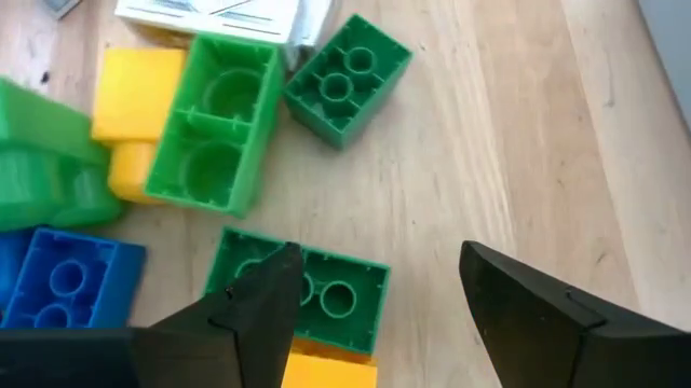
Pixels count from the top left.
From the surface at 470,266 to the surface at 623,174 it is 11.2 centimetres.
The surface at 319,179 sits 15.5 centimetres from the camera.
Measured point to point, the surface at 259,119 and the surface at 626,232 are 16.1 centimetres apart.
